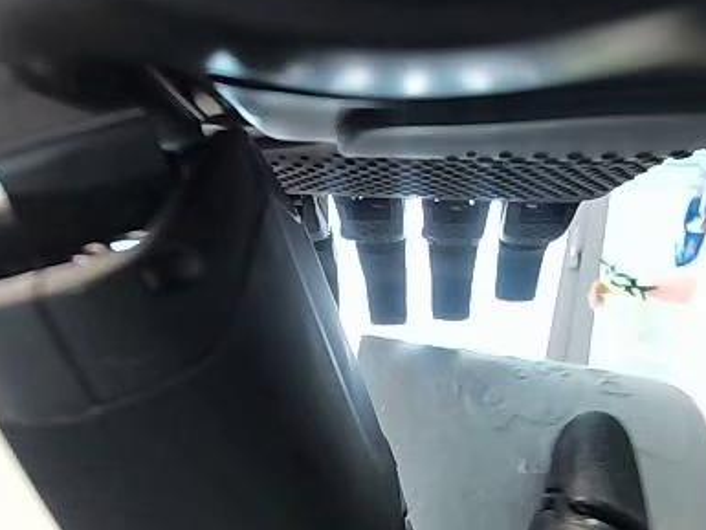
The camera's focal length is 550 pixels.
Question: Kindly provide the distance between the surface at 393,448 and the surface at 204,525.
Answer: About 64 mm

Question: What's the range from the camera to the surface at 204,525?
Answer: About 62 mm

Question: How far do you reckon the surface at 279,272 is from the surface at 329,290?
Answer: About 16 mm

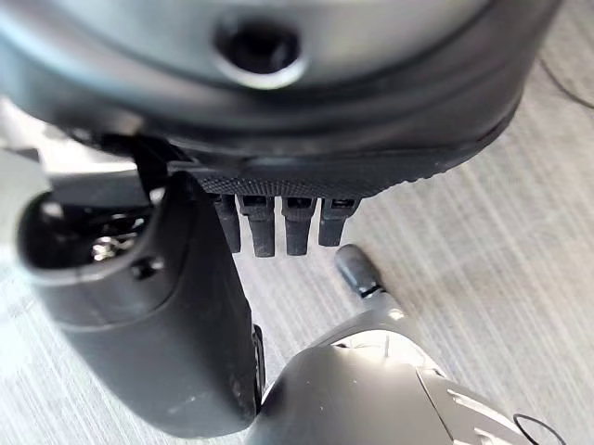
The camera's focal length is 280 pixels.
Question: Kindly provide the distance between the surface at 438,121 and the surface at 76,424.
Answer: About 975 mm

Question: What's the range from the camera to the surface at 372,113?
Answer: About 53 mm

Question: How far do you reckon the surface at 169,422 is from the surface at 372,113?
Answer: About 77 mm

